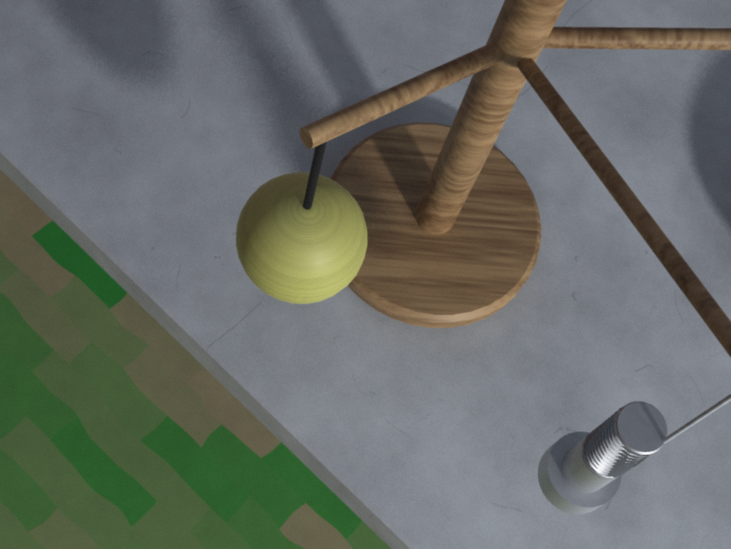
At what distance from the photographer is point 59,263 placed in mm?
1440

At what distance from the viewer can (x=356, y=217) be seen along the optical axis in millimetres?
476

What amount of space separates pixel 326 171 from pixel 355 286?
7.3 centimetres

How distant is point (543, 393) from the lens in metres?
0.578

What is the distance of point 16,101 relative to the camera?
1.964ft

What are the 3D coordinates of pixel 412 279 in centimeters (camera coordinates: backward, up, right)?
(-57.7, -0.3, 2.4)

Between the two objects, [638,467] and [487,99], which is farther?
[638,467]

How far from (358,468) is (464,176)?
0.490 ft

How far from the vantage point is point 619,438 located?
0.397m

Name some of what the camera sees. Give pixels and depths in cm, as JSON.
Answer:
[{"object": "ball", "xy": [301, 239], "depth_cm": 46.1}]

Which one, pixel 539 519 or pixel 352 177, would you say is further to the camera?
pixel 352 177

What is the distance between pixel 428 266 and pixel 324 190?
0.408 ft

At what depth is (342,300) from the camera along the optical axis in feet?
1.908

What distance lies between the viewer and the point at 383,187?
0.595m

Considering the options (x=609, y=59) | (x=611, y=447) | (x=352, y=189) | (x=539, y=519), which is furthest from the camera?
(x=609, y=59)

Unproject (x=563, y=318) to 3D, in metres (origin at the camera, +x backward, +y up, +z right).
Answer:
(-0.596, -0.023, 0.104)

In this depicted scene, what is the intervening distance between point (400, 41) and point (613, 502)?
0.281m

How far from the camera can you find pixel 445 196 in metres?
0.550
